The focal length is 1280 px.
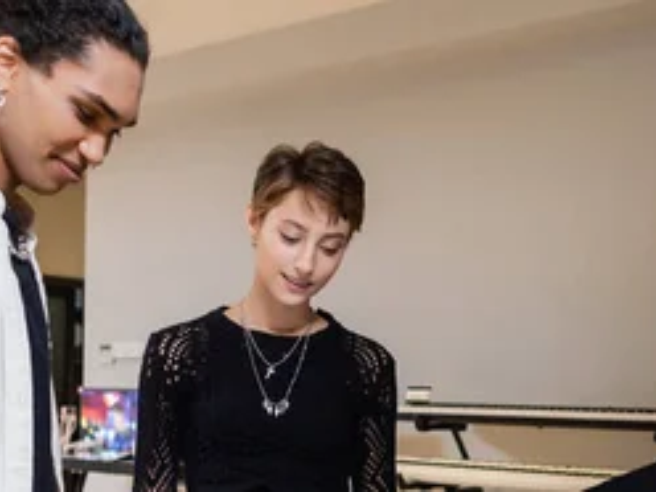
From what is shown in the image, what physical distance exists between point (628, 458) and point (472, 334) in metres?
0.65

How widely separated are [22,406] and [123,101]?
0.82ft

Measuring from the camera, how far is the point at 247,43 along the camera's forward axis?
4429mm

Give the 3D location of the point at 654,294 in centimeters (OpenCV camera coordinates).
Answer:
(90, 13, 354)

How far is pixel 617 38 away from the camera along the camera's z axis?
3758 mm

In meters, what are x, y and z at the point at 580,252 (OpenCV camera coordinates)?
(0.75, 0.02, 3.80)

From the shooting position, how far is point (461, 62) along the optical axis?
13.4ft

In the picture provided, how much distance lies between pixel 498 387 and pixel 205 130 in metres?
1.65

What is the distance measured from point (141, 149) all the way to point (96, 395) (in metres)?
1.10

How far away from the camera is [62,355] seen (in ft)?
27.7

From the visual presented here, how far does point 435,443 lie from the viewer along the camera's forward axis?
418 centimetres

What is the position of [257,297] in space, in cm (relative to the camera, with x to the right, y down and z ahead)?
(-9, 7, 165)

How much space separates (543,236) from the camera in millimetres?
3904

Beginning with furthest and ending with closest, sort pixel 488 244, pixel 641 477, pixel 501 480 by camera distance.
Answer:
pixel 488 244, pixel 501 480, pixel 641 477

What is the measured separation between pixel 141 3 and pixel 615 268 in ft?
5.52

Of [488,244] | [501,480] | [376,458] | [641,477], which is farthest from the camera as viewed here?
[488,244]

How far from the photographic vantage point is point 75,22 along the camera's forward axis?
1.00 metres

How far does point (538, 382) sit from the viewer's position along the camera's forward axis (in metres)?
3.91

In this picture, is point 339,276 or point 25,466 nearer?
point 25,466

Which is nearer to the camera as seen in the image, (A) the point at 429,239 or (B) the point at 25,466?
(B) the point at 25,466

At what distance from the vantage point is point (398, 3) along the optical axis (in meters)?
3.90

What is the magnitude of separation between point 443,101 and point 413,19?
42cm

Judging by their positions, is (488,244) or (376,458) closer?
(376,458)
